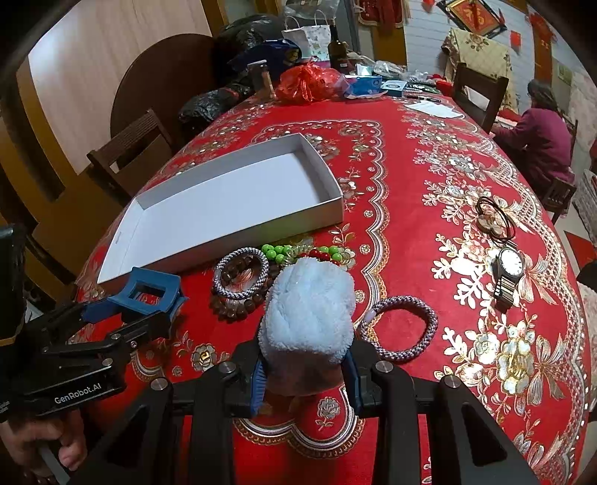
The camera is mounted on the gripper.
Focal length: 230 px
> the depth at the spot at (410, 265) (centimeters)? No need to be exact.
20 centimeters
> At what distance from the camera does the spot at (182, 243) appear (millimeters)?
279 millimeters
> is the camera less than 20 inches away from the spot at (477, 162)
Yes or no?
yes
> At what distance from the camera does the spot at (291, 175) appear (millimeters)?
322 millimeters
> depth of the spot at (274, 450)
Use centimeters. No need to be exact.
13 centimeters
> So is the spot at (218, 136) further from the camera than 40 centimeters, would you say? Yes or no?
yes
